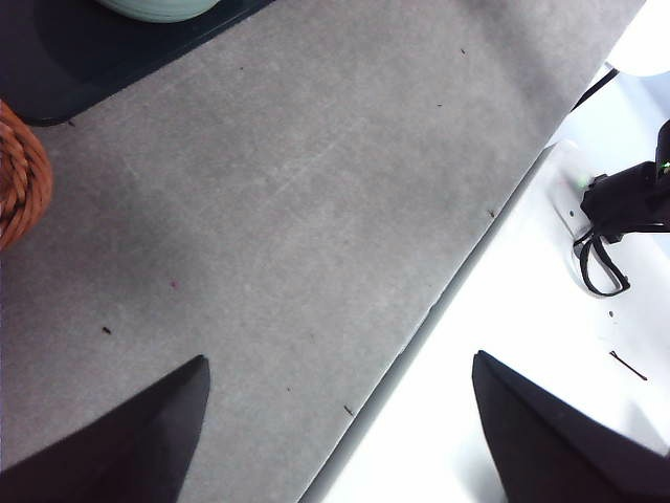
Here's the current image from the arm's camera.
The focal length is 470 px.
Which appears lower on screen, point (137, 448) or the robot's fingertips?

point (137, 448)

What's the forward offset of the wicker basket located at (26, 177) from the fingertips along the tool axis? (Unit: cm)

10.1cm

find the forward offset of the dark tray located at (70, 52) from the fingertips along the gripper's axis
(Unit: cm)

20.4cm

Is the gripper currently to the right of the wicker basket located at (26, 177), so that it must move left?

yes

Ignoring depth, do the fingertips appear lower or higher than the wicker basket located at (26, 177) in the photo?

lower

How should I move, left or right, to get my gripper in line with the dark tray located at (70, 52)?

left

